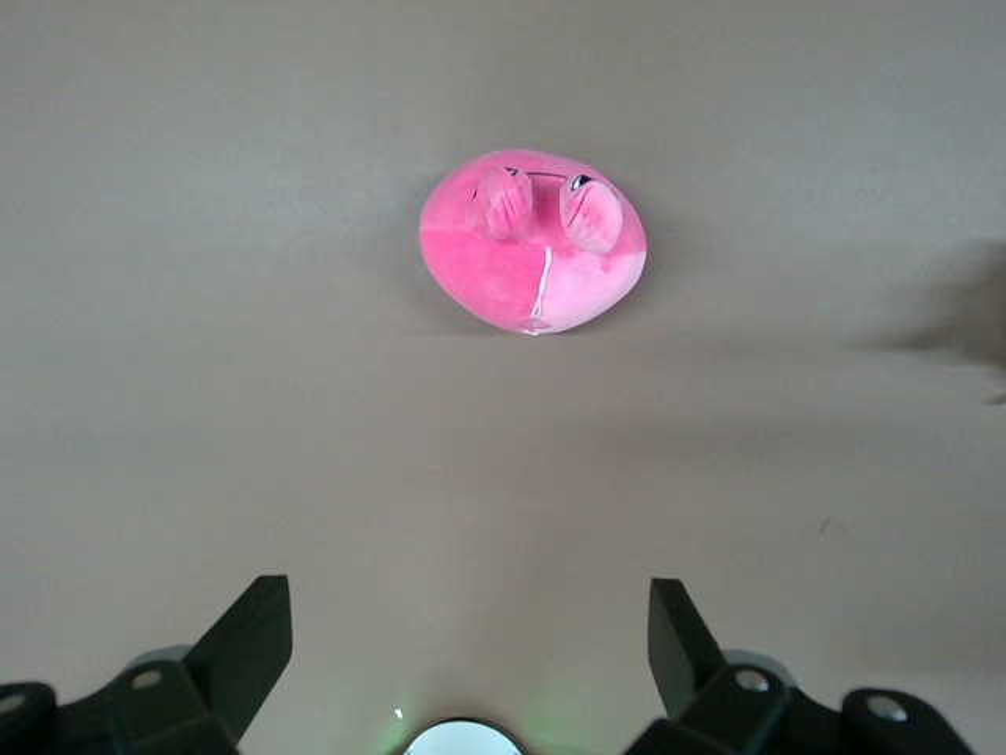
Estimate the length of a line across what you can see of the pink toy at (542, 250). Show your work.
Actual span: about 16.2 cm
Edges: (460, 168), (603, 312)
Span in the image = sqrt((603 - 460)^2 + (312 - 168)^2) = 203 px
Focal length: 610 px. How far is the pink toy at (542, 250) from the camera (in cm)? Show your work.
Distance = focal length * actual span / span in the image = 610 * 16.2 / 203 = 48.7 cm
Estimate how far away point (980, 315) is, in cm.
58.6
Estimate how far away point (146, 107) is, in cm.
57.3
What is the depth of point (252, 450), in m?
0.642
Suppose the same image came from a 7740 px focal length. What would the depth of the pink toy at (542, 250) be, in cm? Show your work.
Distance = focal length * actual span / span in the image = 7740 * 16.2 / 203 = 617.7 cm
